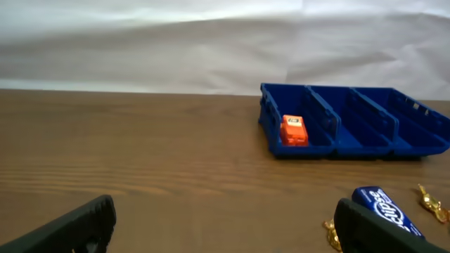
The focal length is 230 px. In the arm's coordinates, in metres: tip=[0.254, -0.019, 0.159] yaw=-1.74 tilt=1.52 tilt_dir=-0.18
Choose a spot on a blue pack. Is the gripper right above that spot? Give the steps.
Blue pack: pixel (386, 209)
Spot straight below the gripper: below the image
Gap right in the image ≈ 0.209 m
Gap up in the image ≈ 0.139 m
Image right, in the arm's axes = (cos(yaw), sin(yaw)) = (cos(-1.74), sin(-1.74)) = (-0.168, -0.986)
Image up, in the arm's axes = (-sin(yaw), cos(yaw)) = (0.986, -0.168)
Move = gap right × image right + gap up × image up = 0.209 × (-0.168, -0.986) + 0.139 × (0.986, -0.168) = (0.102, -0.229) m
Target = tip + move = (0.254, -0.019) + (0.102, -0.229) = (0.356, -0.248) m
Distance to move = √(0.102² + (-0.229)²) = 0.251 m
Lined up (within 0.02 m)? 0.251 ≥ 0.02, so no
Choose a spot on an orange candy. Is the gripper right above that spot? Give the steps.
Orange candy: pixel (293, 131)
Spot straight below the gripper: below the image
Gap right in the image ≈ 0.117 m
Gap up in the image ≈ 0.277 m
Image right, in the arm's axes = (cos(yaw), sin(yaw)) = (cos(-1.74), sin(-1.74)) = (-0.168, -0.986)
Image up, in the arm's axes = (-sin(yaw), cos(yaw)) = (0.986, -0.168)
Move = gap right × image right + gap up × image up = 0.117 × (-0.168, -0.986) + 0.277 × (0.986, -0.168) = (0.253, -0.162) m
Target = tip + move = (0.254, -0.019) + (0.253, -0.162) = (0.507, -0.181) m
Distance to move = √(0.253² + (-0.162)²) = 0.300 m
Lined up (within 0.02 m)? 0.300 ≥ 0.02, so no
